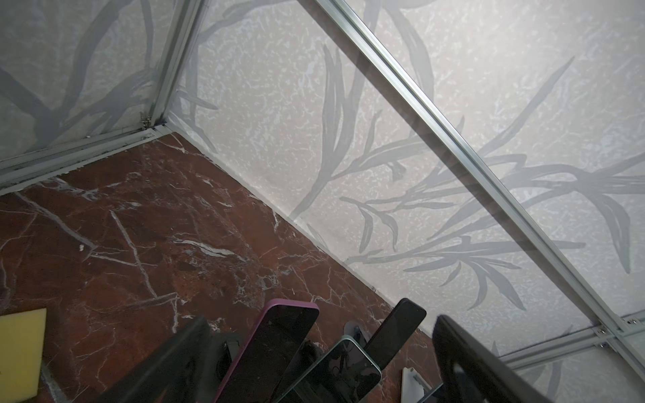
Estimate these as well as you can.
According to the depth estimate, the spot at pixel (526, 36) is 37.7 cm from the camera.
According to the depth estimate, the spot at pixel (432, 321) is 72.2 cm from the camera.
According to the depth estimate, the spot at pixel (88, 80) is 36.0 cm from the camera.
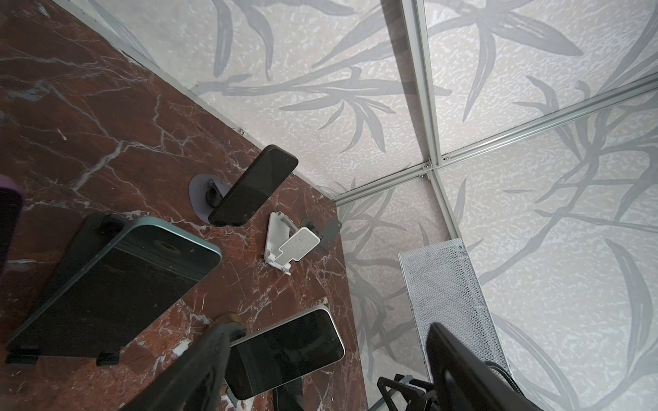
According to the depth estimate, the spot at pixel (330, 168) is 75.6 cm from the camera.
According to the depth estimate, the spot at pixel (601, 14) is 43.5 cm from the camera.
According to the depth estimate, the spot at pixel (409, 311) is 73.0 cm from the camera.
